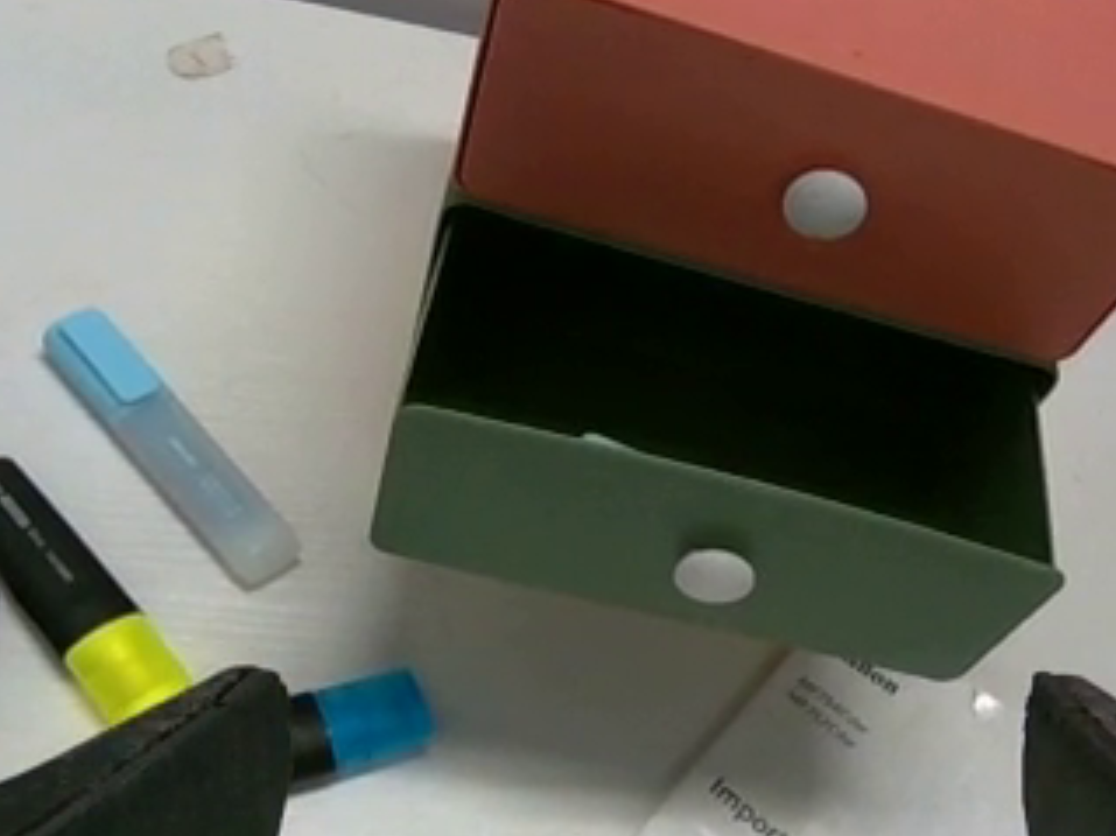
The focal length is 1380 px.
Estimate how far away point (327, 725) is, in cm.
41.7
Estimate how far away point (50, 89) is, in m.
0.54
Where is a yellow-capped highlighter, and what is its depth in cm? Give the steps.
Pixel: (50, 571)
Edges: (28, 614), (98, 561)
Apparent span = √((98 - 28)² + (614 - 561)²) = 88 px
True span ≈ 2.5 cm
Distance from the camera = focal length × true span / apparent span = 1380 × 2.5 / 88 = 39.2 cm
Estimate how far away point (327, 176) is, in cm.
55.8
